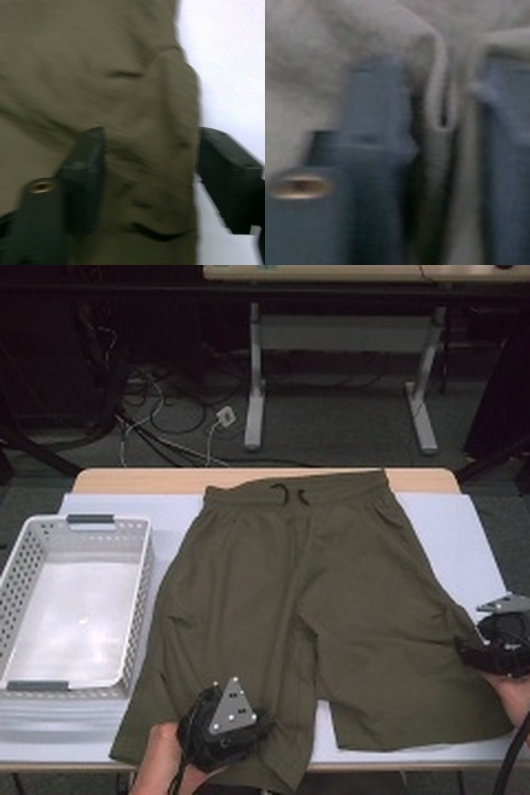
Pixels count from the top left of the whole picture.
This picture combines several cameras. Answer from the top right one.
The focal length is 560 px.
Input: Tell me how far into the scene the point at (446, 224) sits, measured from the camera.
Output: 3.8 inches
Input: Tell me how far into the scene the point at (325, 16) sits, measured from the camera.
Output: 4.3 inches
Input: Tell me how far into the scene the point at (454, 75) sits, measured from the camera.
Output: 4.2 inches
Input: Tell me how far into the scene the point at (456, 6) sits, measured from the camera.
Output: 4.5 inches
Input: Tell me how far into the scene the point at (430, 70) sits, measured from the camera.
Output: 4.1 inches
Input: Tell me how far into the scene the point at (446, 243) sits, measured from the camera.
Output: 3.8 inches
